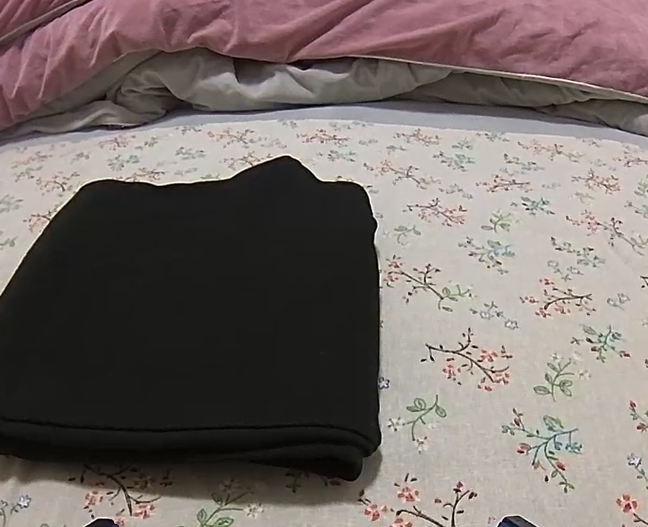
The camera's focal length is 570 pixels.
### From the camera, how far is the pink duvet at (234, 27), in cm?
70.9 centimeters.

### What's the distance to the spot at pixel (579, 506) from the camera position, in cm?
23.1 centimeters.

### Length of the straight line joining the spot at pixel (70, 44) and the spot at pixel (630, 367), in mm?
749 millimeters.

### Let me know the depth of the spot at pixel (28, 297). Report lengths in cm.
31.2 centimeters.

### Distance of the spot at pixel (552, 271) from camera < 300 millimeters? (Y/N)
N.

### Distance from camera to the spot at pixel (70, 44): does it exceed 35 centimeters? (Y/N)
Y.

